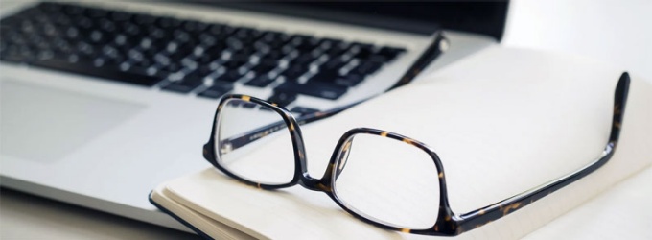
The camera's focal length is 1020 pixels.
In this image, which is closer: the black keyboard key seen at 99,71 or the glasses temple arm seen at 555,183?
the glasses temple arm
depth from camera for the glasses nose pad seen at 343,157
approx. 47.5 cm
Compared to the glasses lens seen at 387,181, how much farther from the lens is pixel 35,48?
approx. 29.0 cm
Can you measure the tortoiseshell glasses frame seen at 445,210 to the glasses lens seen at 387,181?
approx. 4.0 cm
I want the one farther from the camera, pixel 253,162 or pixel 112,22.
pixel 112,22
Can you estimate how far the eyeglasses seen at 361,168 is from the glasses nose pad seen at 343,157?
approx. 1.4 cm
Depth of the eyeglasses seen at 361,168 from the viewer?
approx. 48.5 cm
